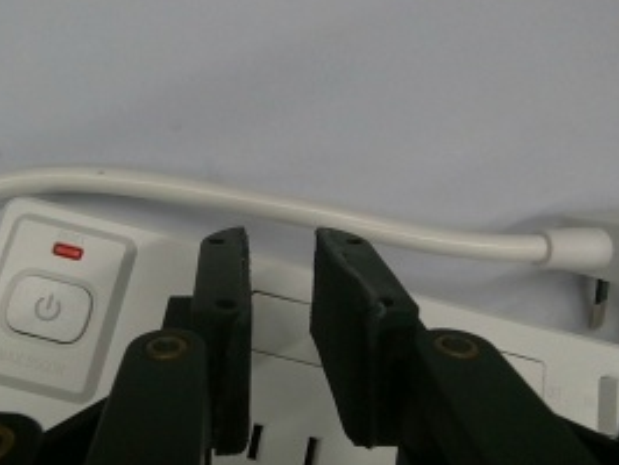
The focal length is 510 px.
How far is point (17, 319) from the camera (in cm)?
11.1
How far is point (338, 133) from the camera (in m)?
0.156
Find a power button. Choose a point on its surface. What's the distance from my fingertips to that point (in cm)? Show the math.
Where the fingertips would meet: at (292, 296), depth ≈ 11.2 cm
Power button: at (50, 305), depth ≈ 11.2 cm
Ahead = object depth - fingertip depth = 11.2 - 11.2 = 0.0 cm
Right of the fingertips ≈ -5.4 cm
Down from the fingertips ≈ 0.2 cm
Straight-line distance = √(ahead² + right² + down²) = √(0.0² + (-5.4)² + 0.2²) = 5.4 cm
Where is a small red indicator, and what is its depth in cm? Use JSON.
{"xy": [63, 249], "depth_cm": 11.6}
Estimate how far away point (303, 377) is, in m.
0.114
